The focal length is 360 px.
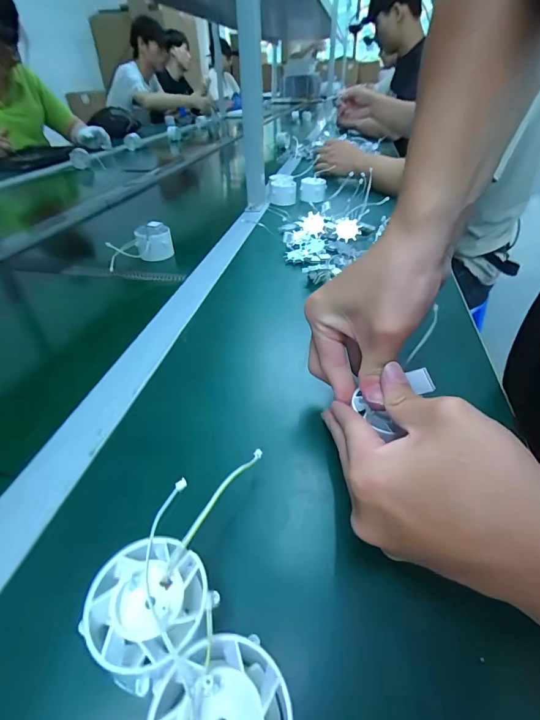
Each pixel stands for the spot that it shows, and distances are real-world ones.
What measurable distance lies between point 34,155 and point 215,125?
3.843 ft

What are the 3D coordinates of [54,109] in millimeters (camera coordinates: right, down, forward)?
(-825, -956, 1377)

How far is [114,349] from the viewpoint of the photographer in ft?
3.011

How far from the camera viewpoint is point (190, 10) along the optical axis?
73.45 inches

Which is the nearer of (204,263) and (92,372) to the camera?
(204,263)

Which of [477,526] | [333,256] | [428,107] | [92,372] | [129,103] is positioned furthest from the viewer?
[129,103]

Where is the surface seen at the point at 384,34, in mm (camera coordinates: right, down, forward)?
(431, -1223, 1353)

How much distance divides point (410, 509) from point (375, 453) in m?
0.029

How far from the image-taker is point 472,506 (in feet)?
0.508

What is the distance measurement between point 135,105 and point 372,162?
1752mm

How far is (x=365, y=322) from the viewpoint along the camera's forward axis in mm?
232

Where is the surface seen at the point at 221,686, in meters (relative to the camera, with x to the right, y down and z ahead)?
(-0.018, 0.123, 0.136)

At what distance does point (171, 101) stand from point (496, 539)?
2350mm

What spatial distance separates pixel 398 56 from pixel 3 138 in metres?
1.479

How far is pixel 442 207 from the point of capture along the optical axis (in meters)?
0.217

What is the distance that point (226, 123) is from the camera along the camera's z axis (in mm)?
2164

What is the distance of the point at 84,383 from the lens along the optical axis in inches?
35.53

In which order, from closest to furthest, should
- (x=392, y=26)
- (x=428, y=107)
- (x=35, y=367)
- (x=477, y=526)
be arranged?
(x=477, y=526), (x=428, y=107), (x=35, y=367), (x=392, y=26)

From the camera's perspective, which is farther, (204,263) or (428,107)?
(204,263)

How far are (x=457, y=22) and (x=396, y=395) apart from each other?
236 mm

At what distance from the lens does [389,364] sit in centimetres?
22.6

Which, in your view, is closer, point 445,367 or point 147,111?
point 445,367

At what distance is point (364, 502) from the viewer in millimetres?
172
